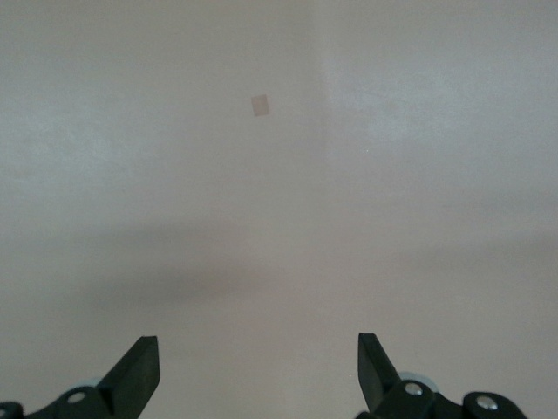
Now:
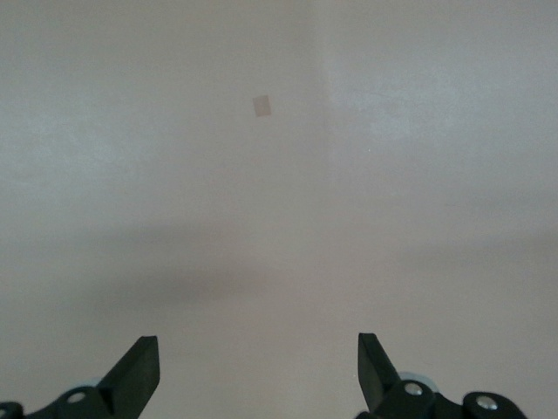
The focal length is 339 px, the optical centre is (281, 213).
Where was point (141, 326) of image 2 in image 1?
[139, 325]
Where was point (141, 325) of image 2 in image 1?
[139, 324]
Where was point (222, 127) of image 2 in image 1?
[220, 126]
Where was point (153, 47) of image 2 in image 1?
[152, 45]
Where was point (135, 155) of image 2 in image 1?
[133, 153]
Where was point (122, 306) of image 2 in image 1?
[119, 304]
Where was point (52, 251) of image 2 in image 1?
[49, 249]
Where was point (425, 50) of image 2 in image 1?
[423, 51]
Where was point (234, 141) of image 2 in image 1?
[233, 141]
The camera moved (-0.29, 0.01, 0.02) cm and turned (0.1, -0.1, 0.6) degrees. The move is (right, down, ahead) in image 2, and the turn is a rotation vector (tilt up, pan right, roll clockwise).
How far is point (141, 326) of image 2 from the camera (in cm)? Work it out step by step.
In image 1: (139, 325)
Lens distortion: small
Without the rotation = (139, 325) rotated by (-0.1, 0.1, -0.6) degrees = (141, 327)
Shift in y = 327 - 326 = 1 px, too small to triangulate
Depth by eye ~ 56.5 cm
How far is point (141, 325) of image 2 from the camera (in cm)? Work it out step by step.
In image 1: (139, 324)
Lens distortion: small
Without the rotation = (139, 324) rotated by (-0.1, 0.1, -0.6) degrees = (141, 326)
Shift in y = 326 - 325 = 1 px, too small to triangulate
Depth by eye ~ 56.5 cm
